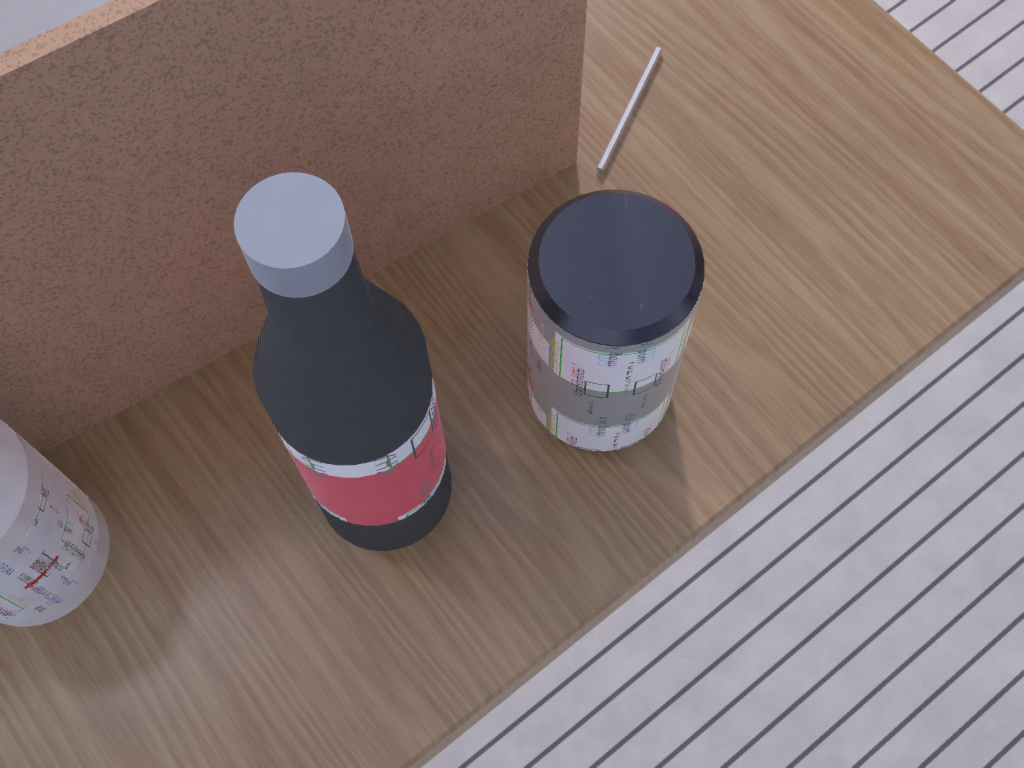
Can you tell whether the can is broader than 4.9 in? (Y/N)
N.
Looking at this photo, is the can or the driver bit farther from where the picture was taken?
The driver bit.
In this picture, how far from the camera is the bottle at (342, 369)?
14.5 in.
